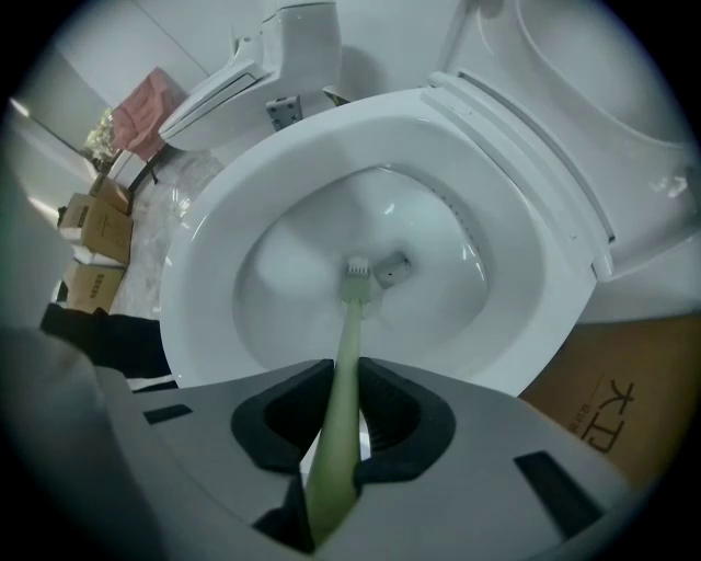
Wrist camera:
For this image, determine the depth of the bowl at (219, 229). Looks like 144 mm.
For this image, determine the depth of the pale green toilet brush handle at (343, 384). Looks like 98 mm.
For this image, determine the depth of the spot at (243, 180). Looks like 138 mm.
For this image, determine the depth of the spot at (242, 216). Looks like 159 mm.
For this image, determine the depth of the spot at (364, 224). Looks like 308 mm.
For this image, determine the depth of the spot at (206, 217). Looks like 129 mm.
